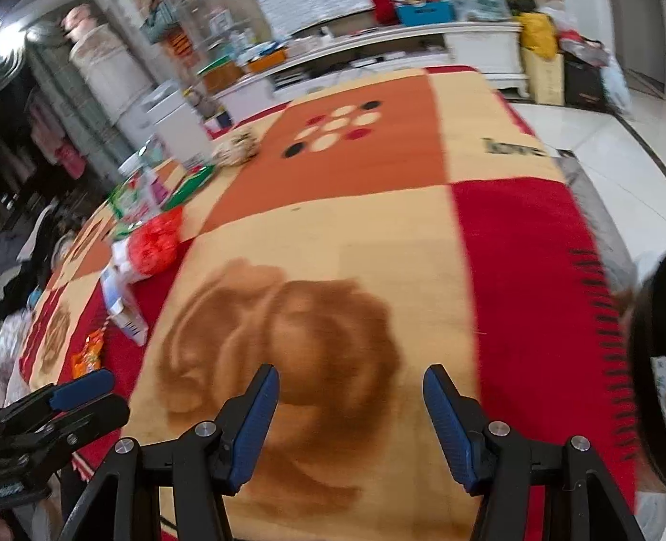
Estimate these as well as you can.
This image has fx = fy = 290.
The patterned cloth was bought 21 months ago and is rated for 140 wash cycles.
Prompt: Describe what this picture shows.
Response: A robot gripper with blue-padded black fingers is held over a surface covered by a red, cream and orange patterned cloth, with assorted packages on the left and a cluttered white counter in the background.

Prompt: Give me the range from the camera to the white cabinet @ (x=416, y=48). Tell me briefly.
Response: 1.338 m from the camera.

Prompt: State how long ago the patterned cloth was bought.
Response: The patterned cloth was bought 21 months ago.

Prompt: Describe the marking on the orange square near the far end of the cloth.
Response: It has a flower-like cluster of cream, red and black dots.

